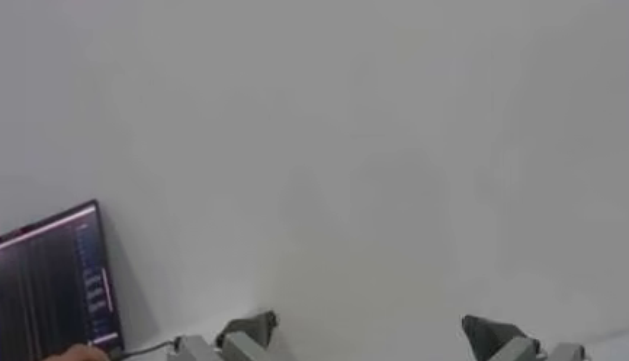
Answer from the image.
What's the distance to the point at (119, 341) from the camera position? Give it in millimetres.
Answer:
~756 mm.
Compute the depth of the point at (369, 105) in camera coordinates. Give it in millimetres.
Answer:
~682 mm.
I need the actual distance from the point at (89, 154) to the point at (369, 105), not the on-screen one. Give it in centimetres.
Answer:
~46.2 cm.
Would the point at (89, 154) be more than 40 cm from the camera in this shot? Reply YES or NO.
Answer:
YES.
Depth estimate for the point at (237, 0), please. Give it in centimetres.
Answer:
~71.4 cm.
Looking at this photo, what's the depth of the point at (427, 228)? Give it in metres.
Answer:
~0.677 m.
